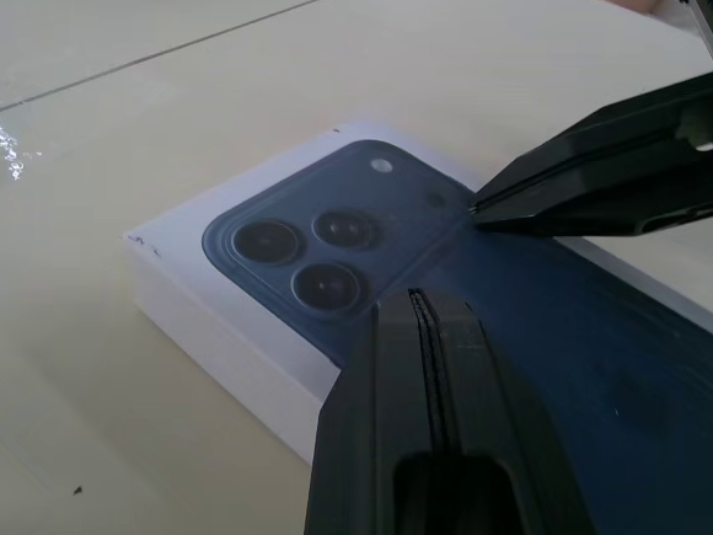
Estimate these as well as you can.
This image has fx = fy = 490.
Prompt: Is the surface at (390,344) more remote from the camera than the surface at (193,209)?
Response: no

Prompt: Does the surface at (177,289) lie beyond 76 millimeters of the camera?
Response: yes

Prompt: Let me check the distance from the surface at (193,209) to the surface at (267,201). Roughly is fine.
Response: around 18 millimeters

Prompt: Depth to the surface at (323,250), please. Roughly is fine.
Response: around 120 millimeters

